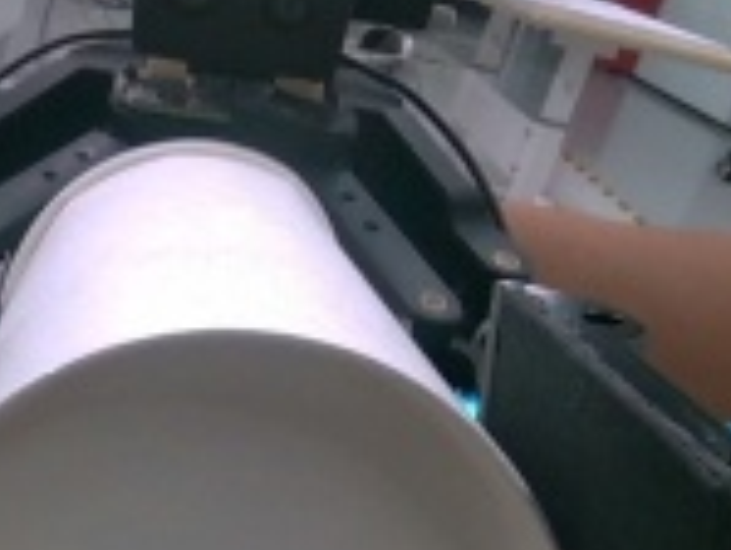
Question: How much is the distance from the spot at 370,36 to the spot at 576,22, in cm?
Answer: 290.5 cm.

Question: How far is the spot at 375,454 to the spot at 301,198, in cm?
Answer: 9.4 cm.

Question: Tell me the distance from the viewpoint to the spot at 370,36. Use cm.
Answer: 23.8 cm.

